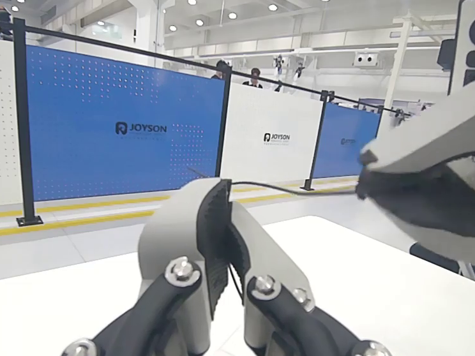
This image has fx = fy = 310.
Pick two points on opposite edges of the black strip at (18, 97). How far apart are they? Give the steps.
Physical size ≈ 108.7 cm
Endpoints: (12, 22), (30, 225)
Size in the image = √((30 − 12)² + (225 − 22)²) = 204 px
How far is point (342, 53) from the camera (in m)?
5.717
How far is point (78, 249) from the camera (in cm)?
167.6
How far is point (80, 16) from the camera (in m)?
6.128
